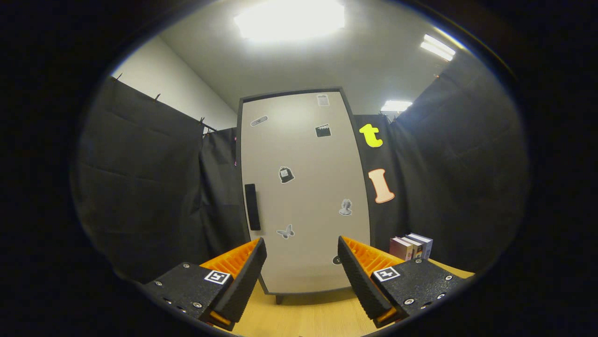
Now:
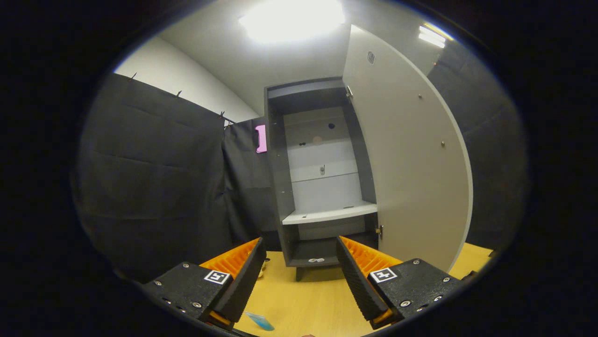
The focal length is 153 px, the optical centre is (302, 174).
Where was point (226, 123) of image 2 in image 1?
[205, 131]
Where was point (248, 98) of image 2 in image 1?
[233, 103]
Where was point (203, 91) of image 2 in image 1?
[185, 99]
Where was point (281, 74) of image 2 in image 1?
[261, 80]
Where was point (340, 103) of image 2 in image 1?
hidden
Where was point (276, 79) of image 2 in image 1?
[257, 85]
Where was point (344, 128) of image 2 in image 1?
hidden
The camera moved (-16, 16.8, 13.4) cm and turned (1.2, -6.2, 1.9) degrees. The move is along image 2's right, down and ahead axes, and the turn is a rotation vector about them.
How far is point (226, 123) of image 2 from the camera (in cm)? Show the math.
In image 1: (205, 131)
Lens distortion: too large to triangulate
Estimated depth ≈ 154.4 cm
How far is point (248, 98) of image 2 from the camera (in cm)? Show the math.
In image 1: (233, 103)
Lens distortion: too large to triangulate
Estimated depth ≈ 258.1 cm
